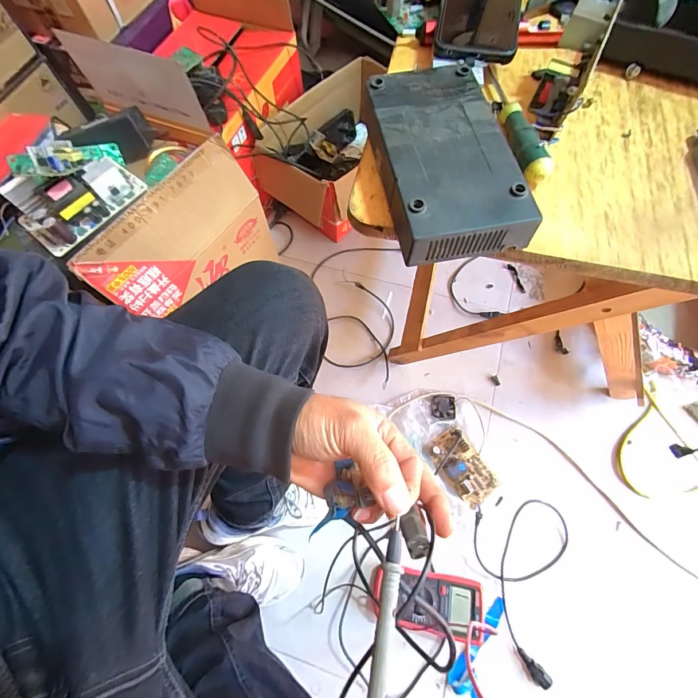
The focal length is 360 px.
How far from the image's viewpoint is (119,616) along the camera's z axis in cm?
28.3

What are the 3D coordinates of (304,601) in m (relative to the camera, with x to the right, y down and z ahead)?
(-0.083, 0.466, 0.662)

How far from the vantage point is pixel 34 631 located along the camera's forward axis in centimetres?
27.4

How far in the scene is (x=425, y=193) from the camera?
262mm

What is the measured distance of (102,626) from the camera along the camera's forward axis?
0.908 feet

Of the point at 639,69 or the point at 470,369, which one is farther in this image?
the point at 470,369

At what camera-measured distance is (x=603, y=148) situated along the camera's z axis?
326 millimetres

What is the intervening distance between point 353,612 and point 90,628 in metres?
0.505

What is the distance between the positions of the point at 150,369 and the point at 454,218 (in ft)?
0.789

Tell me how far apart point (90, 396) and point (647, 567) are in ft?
2.973

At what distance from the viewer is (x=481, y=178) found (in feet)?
0.872

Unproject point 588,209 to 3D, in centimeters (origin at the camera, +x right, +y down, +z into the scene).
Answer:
(19.9, -11.6, 29.8)

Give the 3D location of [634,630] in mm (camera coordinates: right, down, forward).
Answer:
(493, 486, 620)

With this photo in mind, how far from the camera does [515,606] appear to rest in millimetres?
643

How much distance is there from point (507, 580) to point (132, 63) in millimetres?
1142

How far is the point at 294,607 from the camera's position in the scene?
657 mm

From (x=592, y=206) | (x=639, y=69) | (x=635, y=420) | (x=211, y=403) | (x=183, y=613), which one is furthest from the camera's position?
(x=635, y=420)

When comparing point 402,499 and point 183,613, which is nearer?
point 402,499

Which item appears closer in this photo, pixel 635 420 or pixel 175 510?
pixel 175 510

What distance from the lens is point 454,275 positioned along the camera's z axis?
0.916 m

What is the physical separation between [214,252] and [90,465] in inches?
16.65

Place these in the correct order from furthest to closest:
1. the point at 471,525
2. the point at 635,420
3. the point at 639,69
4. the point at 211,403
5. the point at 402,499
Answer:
the point at 635,420 > the point at 471,525 > the point at 639,69 > the point at 211,403 > the point at 402,499
